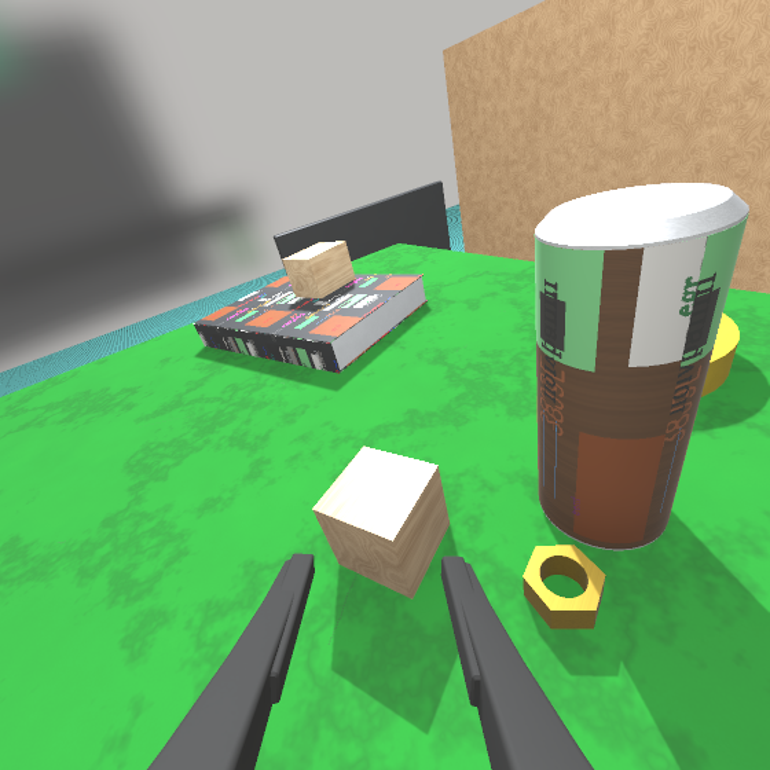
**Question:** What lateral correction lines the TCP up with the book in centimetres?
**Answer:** 6.7 to the left

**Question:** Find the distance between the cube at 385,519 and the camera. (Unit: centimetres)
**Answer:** 15.4

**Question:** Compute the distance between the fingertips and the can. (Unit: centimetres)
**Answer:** 9.5

